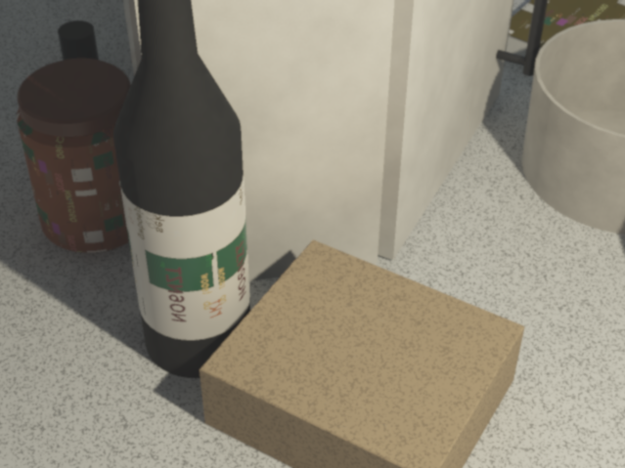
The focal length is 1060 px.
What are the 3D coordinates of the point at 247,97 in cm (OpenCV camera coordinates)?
(-4.2, -8.9, 68.9)

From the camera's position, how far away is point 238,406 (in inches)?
26.37

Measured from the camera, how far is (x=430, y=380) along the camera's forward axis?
66.1 cm

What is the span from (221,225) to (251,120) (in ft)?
0.29

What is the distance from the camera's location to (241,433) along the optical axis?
27.07 inches

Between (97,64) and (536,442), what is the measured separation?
1.355 feet

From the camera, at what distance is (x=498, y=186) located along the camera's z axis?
0.89m

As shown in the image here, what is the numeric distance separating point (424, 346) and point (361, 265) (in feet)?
0.27

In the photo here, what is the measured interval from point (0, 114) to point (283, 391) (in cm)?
44.9

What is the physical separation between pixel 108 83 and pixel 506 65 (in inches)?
16.48

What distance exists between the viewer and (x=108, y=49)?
1.03 metres

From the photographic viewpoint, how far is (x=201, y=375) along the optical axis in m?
0.67

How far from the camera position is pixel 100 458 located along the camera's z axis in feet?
2.25

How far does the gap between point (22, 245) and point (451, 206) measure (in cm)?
34.4

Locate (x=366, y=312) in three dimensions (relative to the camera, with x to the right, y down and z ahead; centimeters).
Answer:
(3.6, 5.2, 70.3)

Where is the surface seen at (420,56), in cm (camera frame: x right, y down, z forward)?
(7.2, -11.9, 71.2)

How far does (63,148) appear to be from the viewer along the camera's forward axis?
74.8cm

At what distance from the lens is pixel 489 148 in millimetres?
924
